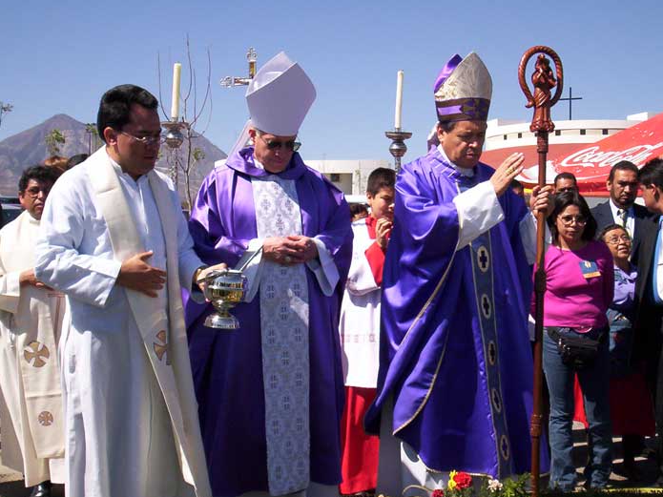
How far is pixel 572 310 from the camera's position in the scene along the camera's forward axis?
621 centimetres

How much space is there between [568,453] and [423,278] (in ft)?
6.77

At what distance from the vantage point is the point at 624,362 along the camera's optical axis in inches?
280

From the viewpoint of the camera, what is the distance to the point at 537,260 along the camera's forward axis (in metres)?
4.71

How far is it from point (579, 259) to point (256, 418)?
2.67 m

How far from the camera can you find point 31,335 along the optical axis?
19.8ft

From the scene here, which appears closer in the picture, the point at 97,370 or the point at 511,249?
the point at 97,370

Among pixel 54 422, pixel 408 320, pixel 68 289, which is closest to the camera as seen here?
pixel 68 289

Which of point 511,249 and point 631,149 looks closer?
point 511,249

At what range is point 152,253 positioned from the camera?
4.19 metres

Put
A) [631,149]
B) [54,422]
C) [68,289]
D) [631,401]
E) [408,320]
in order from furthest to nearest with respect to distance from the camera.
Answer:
[631,149] → [631,401] → [54,422] → [408,320] → [68,289]

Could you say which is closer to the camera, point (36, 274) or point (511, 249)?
point (36, 274)

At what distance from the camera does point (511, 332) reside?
5115 mm

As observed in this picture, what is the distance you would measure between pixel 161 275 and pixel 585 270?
3.26 metres

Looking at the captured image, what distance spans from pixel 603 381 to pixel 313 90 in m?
2.94

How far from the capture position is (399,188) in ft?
16.8

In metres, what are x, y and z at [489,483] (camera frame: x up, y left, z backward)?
(-1.25, -0.84, -4.72)

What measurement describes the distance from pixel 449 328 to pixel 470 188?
32.6 inches

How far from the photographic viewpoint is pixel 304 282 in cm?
515

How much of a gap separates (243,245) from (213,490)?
4.47 feet

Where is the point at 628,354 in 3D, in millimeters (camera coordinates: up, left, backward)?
(-860, -2406, -7126)

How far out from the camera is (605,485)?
625cm

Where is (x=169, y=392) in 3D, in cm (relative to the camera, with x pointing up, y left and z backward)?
(-70, 79, -436)
